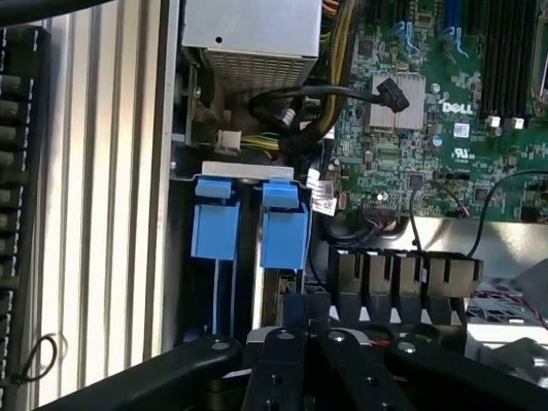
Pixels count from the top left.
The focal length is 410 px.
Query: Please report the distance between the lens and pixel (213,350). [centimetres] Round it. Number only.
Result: 10
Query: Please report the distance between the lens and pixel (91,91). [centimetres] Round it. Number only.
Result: 34
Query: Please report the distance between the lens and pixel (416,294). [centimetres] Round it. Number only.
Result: 27
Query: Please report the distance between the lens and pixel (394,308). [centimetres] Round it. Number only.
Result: 27
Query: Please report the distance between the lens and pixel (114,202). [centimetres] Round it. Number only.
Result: 35
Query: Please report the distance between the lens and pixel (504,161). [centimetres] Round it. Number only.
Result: 35
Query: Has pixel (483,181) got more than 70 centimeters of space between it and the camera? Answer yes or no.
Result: No.
